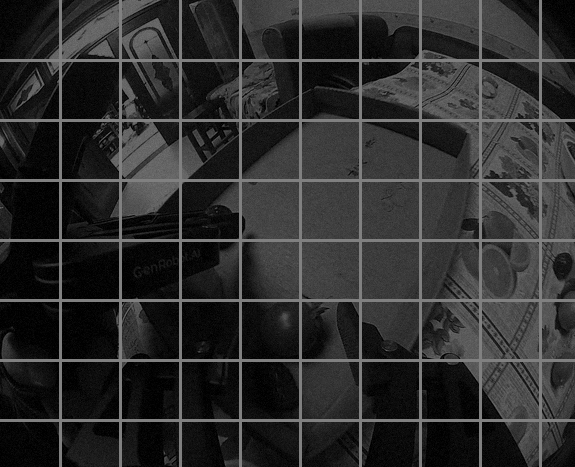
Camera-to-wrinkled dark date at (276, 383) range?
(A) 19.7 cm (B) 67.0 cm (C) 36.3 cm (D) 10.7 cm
D
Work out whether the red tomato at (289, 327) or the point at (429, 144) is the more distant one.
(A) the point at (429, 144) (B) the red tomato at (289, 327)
A
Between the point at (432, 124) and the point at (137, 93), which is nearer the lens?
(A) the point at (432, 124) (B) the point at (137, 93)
A
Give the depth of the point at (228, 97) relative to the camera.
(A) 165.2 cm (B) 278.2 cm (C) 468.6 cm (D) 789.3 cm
A
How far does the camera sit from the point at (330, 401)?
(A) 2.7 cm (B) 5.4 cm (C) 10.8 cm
C
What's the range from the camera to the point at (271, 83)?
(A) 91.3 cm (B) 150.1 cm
B
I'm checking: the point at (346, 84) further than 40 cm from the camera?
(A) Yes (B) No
A
